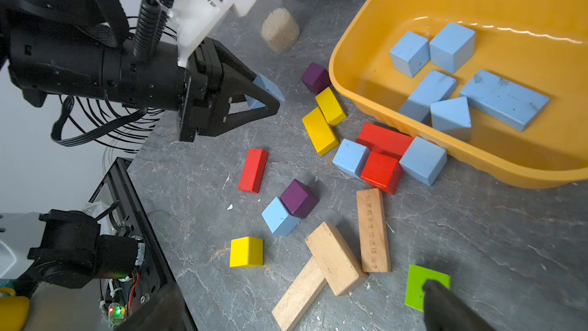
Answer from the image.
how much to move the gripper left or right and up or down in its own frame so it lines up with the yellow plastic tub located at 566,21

right 0.232 metres, then up 0.086 metres

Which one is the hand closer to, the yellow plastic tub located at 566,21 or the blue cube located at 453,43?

the blue cube

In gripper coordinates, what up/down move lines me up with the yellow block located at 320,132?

down 0.035 metres

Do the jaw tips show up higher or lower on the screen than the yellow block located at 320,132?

lower

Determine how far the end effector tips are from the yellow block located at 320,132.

~0.241 metres

